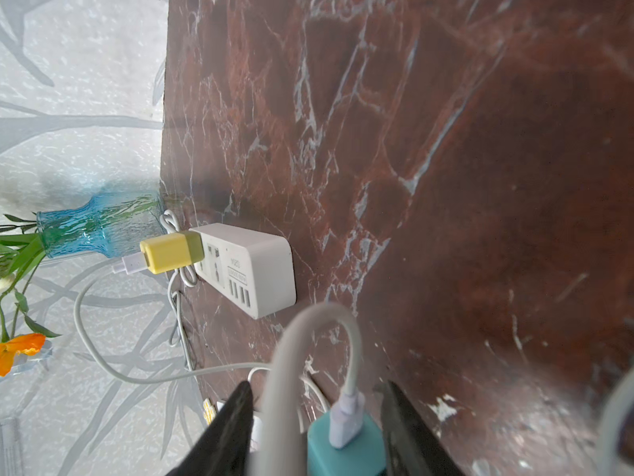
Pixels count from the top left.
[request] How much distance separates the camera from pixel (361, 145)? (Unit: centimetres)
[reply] Roughly 12.3 centimeters from the viewpoint.
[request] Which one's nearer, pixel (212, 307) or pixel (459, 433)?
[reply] The closer one is pixel (459, 433).
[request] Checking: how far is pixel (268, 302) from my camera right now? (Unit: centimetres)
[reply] 18.2 centimeters.
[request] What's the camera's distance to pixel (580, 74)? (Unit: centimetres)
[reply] 6.7 centimeters from the camera.
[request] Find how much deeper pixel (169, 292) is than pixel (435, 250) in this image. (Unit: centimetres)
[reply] By about 54.3 centimeters.
